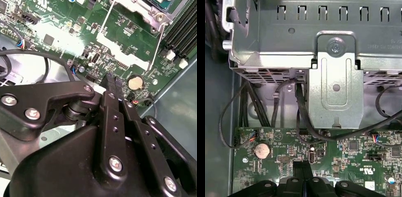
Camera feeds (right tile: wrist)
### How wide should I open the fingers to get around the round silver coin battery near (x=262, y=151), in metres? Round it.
About 0.02 metres across.

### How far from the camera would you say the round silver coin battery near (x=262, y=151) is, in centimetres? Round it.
It's 21 centimetres away.

